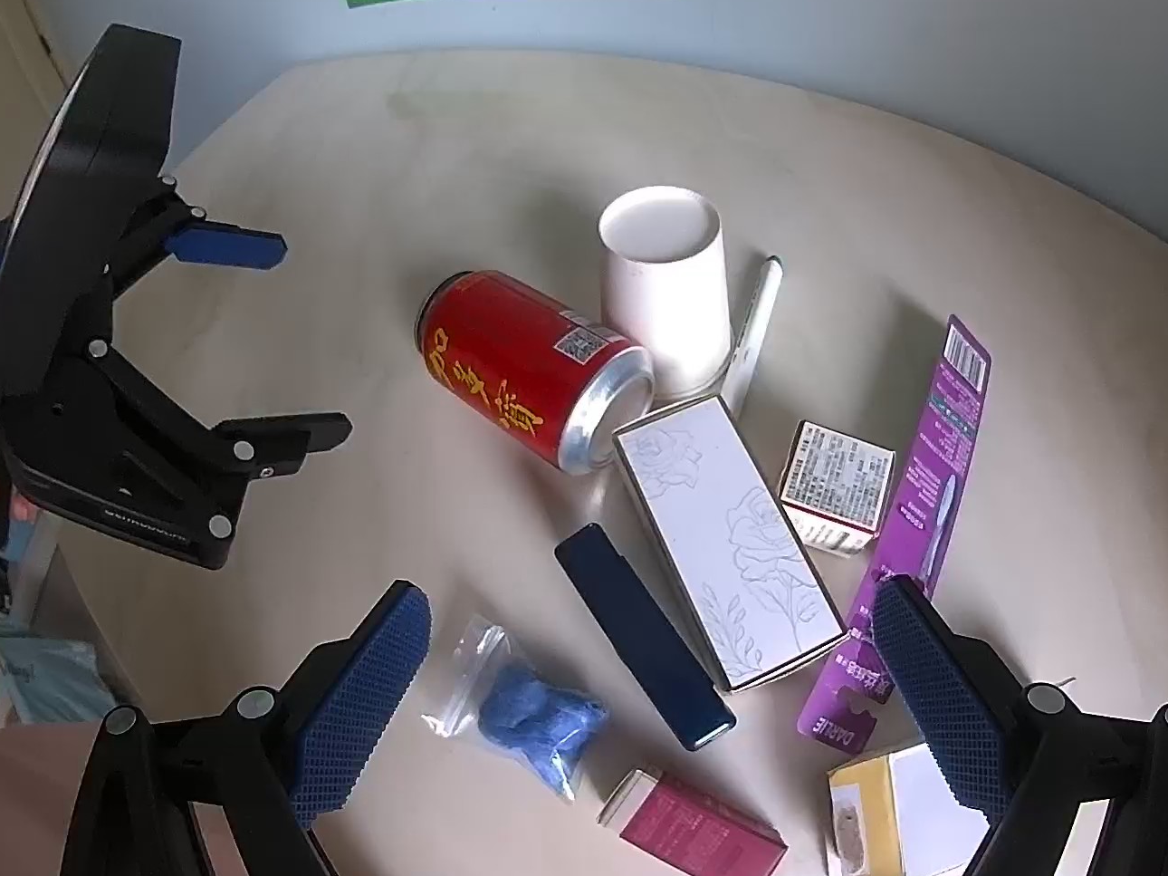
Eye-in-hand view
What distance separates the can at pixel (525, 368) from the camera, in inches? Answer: about 8.7 inches
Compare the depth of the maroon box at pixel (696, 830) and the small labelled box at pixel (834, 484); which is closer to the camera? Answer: the maroon box
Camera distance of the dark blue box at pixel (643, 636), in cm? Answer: about 18.3 centimeters
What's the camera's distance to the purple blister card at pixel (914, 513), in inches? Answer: about 8.9 inches
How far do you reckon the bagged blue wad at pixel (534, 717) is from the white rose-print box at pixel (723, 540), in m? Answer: about 0.103 meters
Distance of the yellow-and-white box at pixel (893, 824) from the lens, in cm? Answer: about 15.6 centimeters
